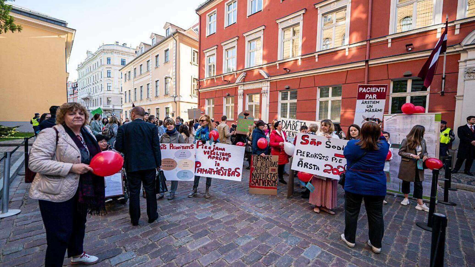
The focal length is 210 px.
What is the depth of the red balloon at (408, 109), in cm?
500.0
